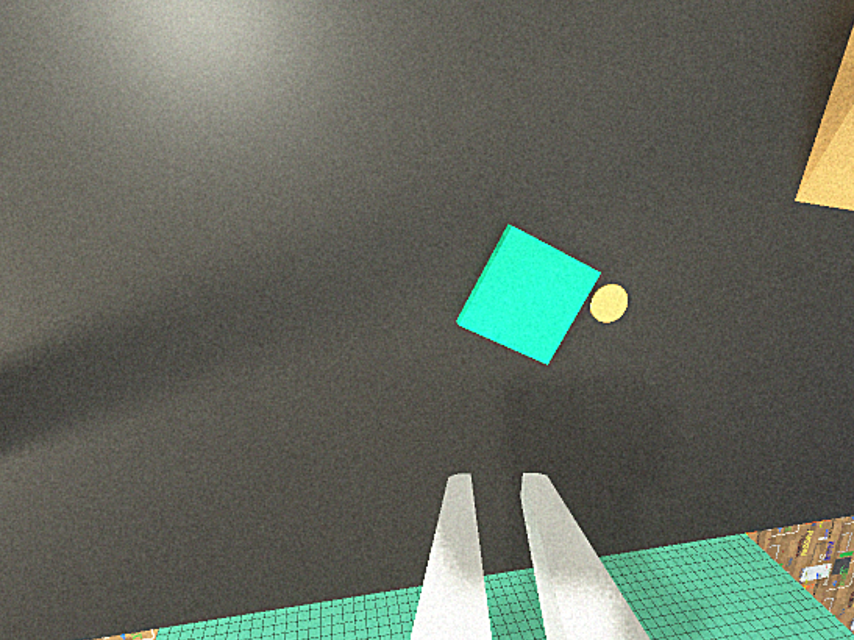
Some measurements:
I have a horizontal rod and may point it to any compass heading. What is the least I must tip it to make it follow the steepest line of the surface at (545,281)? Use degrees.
0
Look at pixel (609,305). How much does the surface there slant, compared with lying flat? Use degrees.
0
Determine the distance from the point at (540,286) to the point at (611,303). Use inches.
2.0
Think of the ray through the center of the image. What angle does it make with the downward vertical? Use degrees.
21
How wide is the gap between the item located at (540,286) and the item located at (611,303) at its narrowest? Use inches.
0.3
